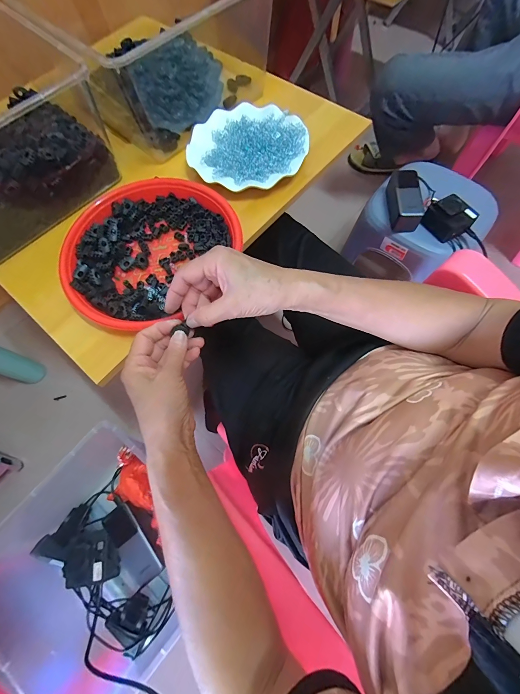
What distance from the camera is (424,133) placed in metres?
0.867

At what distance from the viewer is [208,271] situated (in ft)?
0.944

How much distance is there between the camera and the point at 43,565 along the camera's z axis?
1.736 feet

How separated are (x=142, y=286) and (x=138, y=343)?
12.4 cm

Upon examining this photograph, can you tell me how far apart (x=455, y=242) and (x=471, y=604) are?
2.289ft

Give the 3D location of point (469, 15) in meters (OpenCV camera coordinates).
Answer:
(0.961, -1.524, 1.362)

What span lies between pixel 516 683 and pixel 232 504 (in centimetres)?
23.1

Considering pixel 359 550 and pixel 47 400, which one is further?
pixel 47 400

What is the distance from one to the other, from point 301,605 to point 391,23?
2.334m

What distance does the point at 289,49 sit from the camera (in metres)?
1.084

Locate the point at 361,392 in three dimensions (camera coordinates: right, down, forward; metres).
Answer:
(0.107, 0.048, 0.310)

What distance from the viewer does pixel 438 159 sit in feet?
3.677

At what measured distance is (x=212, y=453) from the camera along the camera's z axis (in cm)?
81.1

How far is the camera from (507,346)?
294 millimetres

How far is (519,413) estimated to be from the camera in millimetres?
205

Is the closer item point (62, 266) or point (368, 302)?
point (368, 302)

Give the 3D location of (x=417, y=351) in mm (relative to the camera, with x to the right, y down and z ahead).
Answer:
(183, 5, 344)

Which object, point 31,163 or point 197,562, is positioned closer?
point 197,562

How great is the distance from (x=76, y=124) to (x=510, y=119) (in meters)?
0.980

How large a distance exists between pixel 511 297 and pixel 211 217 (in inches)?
16.94

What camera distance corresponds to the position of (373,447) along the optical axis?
0.266 metres

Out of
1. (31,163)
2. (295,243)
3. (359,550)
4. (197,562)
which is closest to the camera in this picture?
(359,550)

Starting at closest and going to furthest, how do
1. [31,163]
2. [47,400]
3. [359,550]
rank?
[359,550]
[31,163]
[47,400]
